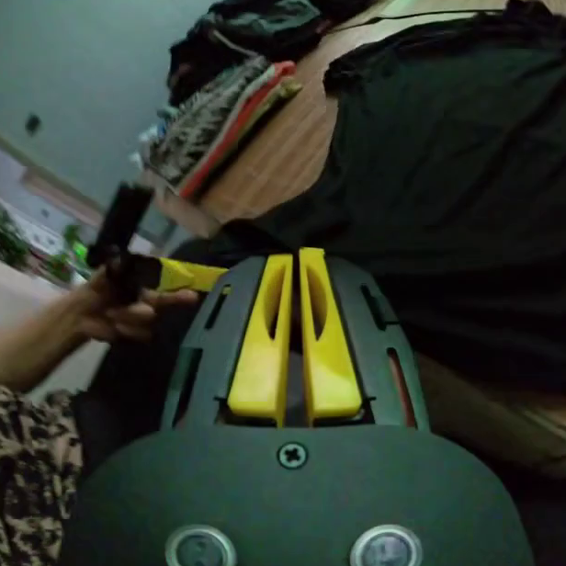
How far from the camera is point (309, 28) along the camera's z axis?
28.27 inches

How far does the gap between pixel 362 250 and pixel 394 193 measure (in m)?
0.097

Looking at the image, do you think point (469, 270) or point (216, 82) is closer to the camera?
point (469, 270)

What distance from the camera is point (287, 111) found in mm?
629

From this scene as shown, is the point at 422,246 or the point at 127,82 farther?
the point at 127,82

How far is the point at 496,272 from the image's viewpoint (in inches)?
7.91

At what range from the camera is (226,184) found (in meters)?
0.639

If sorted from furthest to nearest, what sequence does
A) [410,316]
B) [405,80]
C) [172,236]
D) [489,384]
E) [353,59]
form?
1. [172,236]
2. [353,59]
3. [405,80]
4. [410,316]
5. [489,384]

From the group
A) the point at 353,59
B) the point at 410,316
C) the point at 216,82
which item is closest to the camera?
the point at 410,316

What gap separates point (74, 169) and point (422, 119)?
2.548 m

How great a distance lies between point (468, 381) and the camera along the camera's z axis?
0.200 meters

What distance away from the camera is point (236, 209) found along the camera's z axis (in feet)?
1.821

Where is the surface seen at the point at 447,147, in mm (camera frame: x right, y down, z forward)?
(233, -190, 287)

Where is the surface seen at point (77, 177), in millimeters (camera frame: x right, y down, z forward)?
(-1821, -868, 1726)

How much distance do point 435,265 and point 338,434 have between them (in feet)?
0.837

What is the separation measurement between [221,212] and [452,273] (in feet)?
1.668

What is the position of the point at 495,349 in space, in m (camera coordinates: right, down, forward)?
(0.197, 0.067, 0.186)

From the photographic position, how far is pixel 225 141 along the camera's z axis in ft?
2.123

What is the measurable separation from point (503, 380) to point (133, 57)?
9.146ft

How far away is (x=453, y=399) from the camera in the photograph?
0.213 metres

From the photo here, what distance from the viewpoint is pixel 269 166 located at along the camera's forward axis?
0.551 meters

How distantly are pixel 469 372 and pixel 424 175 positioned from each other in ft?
0.832

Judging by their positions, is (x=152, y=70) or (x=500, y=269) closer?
(x=500, y=269)
